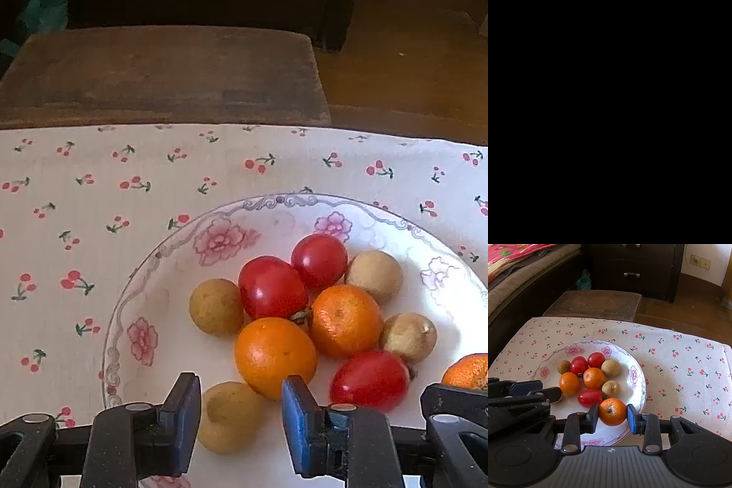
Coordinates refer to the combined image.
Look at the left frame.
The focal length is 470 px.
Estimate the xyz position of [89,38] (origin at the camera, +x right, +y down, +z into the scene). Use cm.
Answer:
(-14.5, -19.7, 40.3)

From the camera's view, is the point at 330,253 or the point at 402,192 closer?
the point at 330,253

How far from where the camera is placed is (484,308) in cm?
21.3

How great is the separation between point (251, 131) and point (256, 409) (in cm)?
20.2

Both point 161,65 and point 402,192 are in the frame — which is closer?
point 402,192

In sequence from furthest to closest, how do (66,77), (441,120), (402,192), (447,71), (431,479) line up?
(447,71) > (441,120) > (66,77) > (402,192) > (431,479)

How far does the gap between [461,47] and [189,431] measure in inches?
46.99

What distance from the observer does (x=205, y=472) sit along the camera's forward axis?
0.175m

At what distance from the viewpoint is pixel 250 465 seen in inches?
7.19

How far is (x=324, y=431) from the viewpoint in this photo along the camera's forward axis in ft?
0.343

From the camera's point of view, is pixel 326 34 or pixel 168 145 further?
pixel 326 34

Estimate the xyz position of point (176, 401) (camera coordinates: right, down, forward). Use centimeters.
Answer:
(-1.8, 4.2, 12.1)

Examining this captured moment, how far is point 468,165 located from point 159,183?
22.3 centimetres

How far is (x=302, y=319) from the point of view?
0.695 ft

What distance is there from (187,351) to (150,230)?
0.283 feet

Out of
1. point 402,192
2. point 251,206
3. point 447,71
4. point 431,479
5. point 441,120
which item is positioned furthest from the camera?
point 447,71

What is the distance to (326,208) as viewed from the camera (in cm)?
24.8

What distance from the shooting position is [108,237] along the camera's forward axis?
264 mm

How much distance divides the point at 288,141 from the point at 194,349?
6.57 inches

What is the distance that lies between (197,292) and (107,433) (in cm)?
12.4

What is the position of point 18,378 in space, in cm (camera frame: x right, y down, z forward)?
(-10.9, 6.3, 20.2)

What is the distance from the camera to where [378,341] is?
0.210 meters

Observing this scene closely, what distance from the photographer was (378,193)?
303 mm
